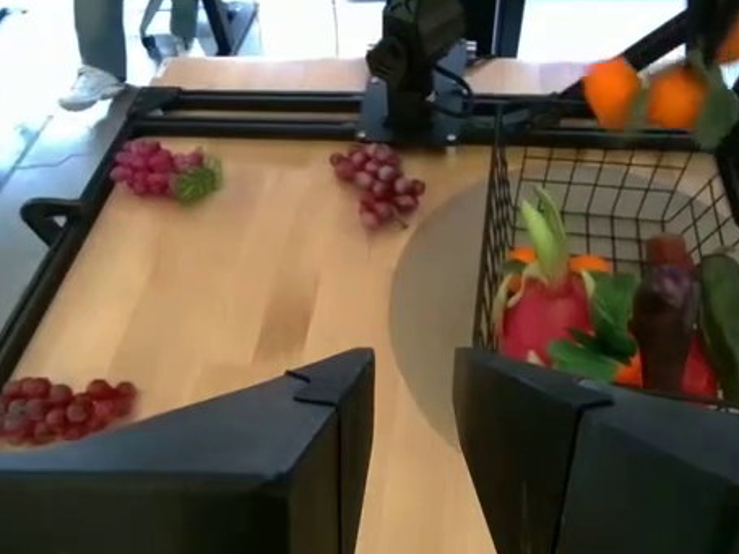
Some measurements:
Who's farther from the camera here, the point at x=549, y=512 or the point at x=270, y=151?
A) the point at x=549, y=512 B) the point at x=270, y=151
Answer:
B)
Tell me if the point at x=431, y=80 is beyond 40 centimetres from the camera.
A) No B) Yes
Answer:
B)
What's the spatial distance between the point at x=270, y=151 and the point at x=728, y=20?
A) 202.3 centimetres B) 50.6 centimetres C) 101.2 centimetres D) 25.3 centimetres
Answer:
B)
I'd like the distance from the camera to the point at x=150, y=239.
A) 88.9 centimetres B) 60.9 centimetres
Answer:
B)
